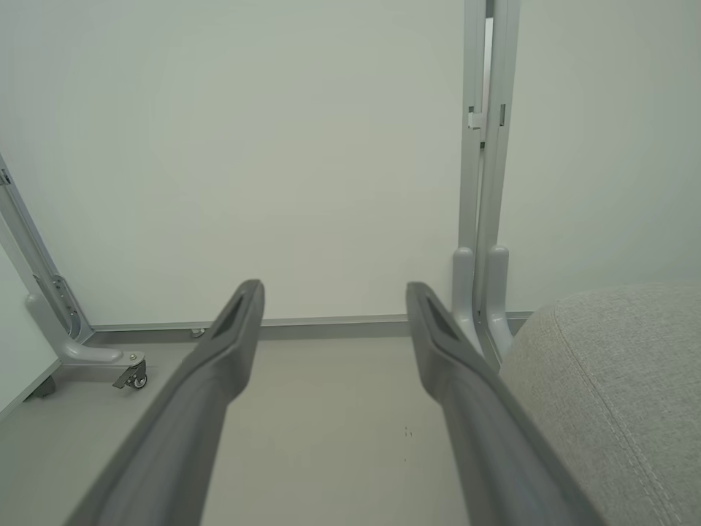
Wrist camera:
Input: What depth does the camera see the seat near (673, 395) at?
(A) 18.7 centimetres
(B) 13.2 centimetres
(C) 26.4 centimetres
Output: C
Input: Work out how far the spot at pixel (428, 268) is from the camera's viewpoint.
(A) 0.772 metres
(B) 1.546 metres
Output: A
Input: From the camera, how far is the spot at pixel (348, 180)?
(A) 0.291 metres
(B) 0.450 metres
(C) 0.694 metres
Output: C
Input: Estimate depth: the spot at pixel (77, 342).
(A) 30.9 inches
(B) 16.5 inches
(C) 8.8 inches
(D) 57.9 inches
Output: A
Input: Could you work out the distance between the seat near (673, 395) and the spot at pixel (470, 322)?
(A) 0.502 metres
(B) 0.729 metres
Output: A
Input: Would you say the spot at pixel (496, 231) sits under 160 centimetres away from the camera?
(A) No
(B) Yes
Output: B
